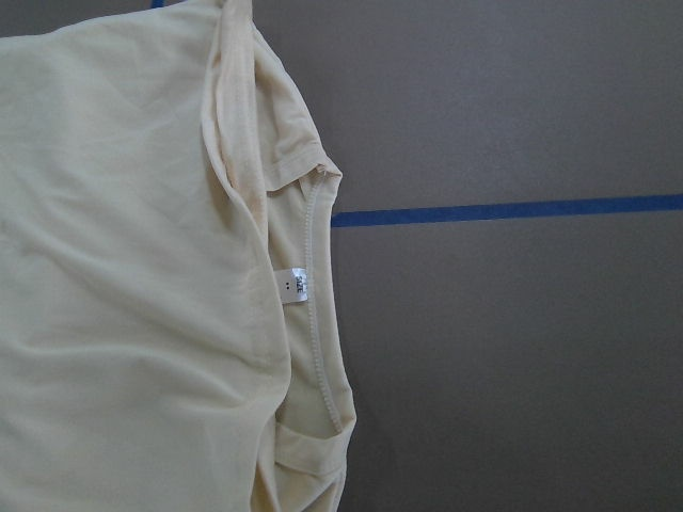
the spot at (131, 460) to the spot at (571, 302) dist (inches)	10.2
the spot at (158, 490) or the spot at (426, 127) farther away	spot at (426, 127)
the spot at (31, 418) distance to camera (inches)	11.0
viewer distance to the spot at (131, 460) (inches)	10.6
